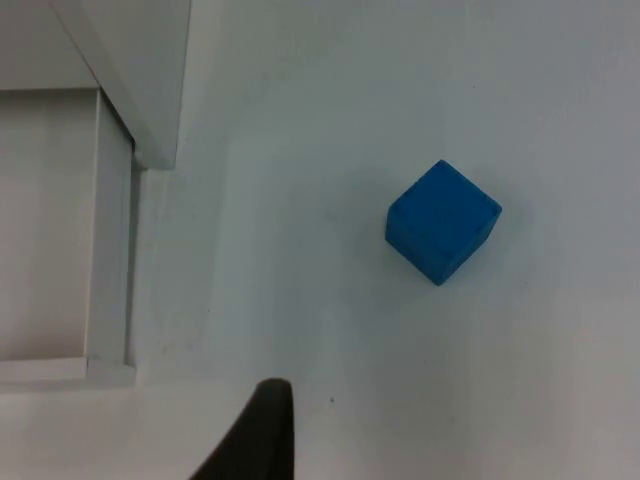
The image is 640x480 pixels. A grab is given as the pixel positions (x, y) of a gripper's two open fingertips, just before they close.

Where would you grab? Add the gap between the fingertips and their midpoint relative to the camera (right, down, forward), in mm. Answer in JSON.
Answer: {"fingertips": [[403, 181], [481, 275]], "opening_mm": 80, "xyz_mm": [78, -20, 388]}

